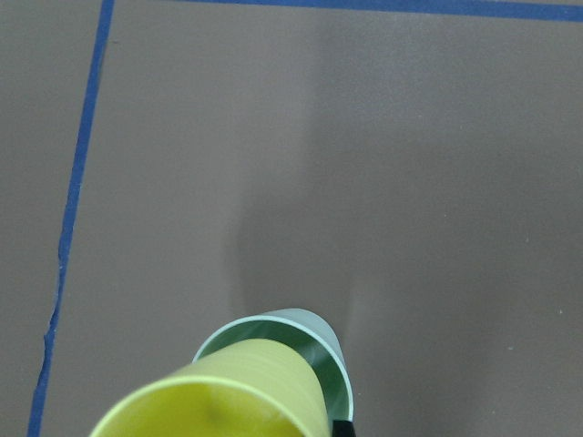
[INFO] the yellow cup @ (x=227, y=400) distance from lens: 18.1cm
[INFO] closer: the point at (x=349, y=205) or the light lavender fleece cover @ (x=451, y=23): no light lavender fleece cover in view
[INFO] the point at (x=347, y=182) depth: 27.4cm
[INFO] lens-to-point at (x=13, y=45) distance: 32.2cm
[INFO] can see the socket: false
